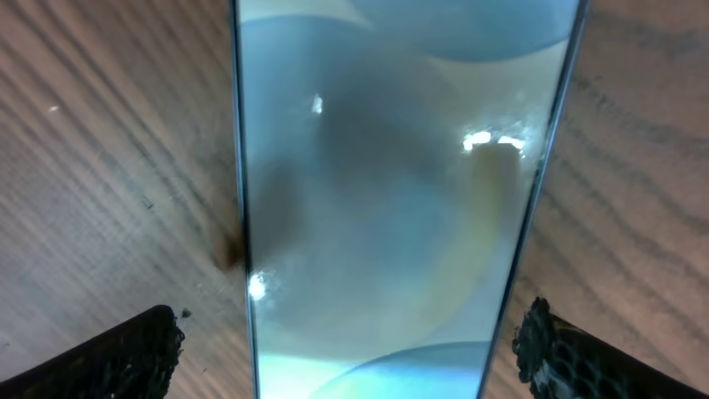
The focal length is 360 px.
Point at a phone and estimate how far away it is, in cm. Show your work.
Pixel: (387, 166)
Endpoints: (244, 199), (532, 199)
Span in pixels = 532 − 244 = 288 px
Real span ≈ 7.5 cm
Depth = focal length × real span / span in pixels = 360 × 7.5 / 288 = 9.4 cm
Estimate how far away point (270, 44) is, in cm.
7.9
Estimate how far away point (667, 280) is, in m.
0.110
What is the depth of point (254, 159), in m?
0.090
